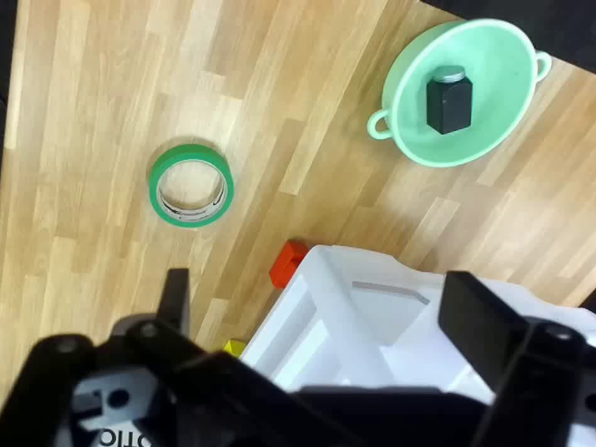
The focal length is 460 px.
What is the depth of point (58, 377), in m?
0.096
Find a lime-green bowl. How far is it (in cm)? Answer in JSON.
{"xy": [482, 45], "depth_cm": 51.1}
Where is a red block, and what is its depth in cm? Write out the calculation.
Position in the image: (294, 250)
Endpoints: (272, 284), (299, 242)
Size in pixels = sqrt((299 - 272)^2 + (284 - 242)^2) = 50 px
Physical size ≈ 7.2 cm
Depth = focal length * physical size / size in pixels = 460 * 7.2 / 50 = 66.2 cm
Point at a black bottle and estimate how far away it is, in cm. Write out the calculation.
Position in the image: (448, 87)
Endpoints: (449, 65), (449, 132)
Size in pixels = 132 - 65 = 67 px
Physical size ≈ 7.2 cm
Depth = focal length * physical size / size in pixels = 460 * 7.2 / 67 = 49.4 cm
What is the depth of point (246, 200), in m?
0.593
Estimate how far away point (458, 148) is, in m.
0.552
